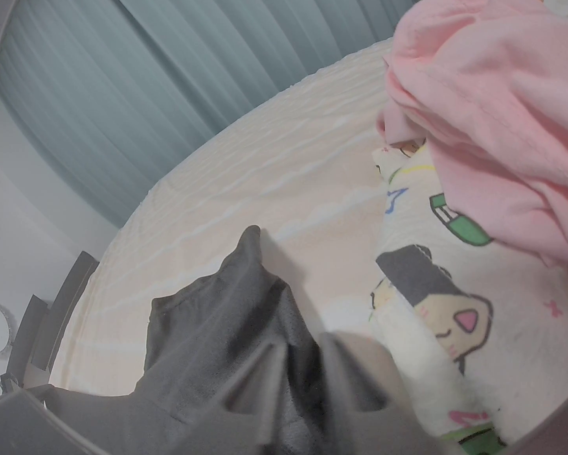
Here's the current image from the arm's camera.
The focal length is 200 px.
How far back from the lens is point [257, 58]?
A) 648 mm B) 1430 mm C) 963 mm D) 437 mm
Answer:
C
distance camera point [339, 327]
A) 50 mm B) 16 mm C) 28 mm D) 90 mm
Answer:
D
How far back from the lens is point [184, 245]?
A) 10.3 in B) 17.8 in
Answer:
A
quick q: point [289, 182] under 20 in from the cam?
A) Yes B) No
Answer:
A
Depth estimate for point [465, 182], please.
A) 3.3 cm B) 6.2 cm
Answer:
B
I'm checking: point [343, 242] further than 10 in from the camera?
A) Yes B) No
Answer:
B
